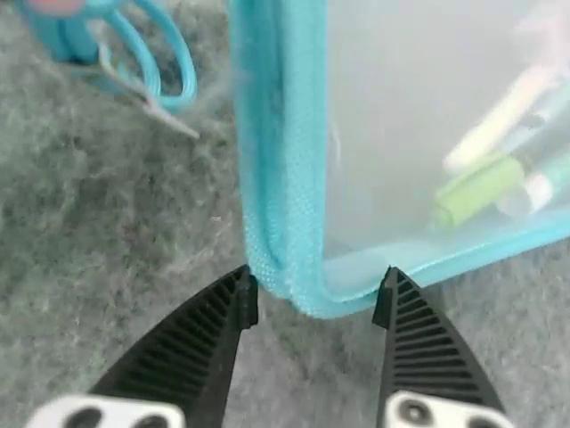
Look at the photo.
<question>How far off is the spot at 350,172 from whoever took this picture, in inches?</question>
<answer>Roughly 6.6 in from the viewpoint.</answer>
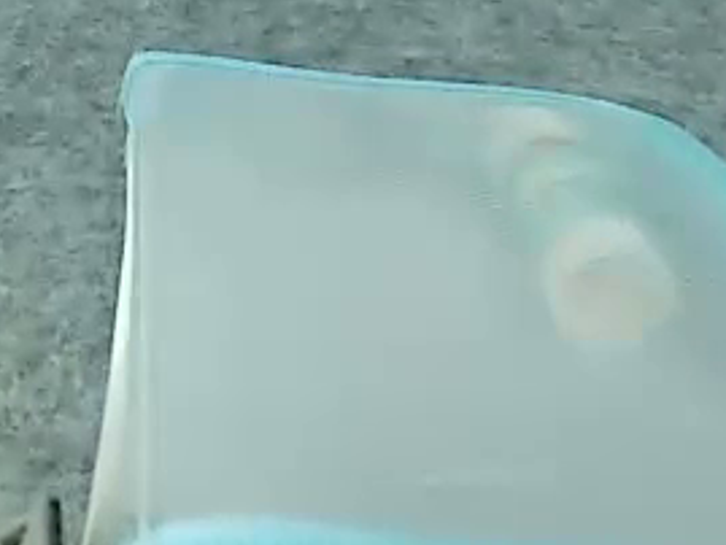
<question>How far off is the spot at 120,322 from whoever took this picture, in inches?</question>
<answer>Roughly 8.4 in from the viewpoint.</answer>
